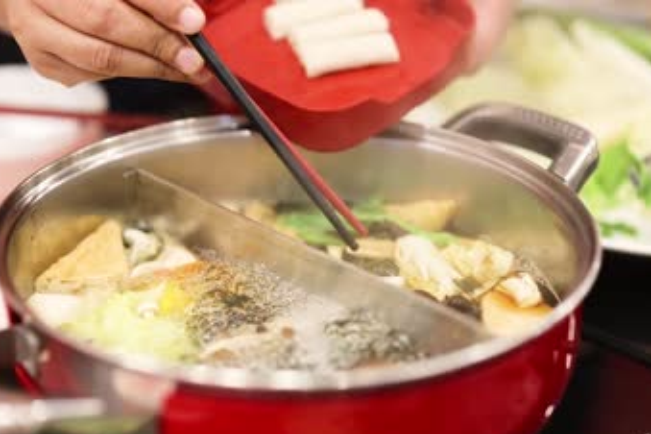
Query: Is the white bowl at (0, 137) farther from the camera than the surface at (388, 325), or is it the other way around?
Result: white bowl at (0, 137)
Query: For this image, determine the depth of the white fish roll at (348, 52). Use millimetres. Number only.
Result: 793
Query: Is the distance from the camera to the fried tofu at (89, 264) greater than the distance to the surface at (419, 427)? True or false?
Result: true
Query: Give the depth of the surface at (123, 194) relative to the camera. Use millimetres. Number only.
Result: 750
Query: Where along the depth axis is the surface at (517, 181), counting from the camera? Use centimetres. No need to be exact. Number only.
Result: 72
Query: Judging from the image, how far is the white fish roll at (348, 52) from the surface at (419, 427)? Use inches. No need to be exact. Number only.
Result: 11
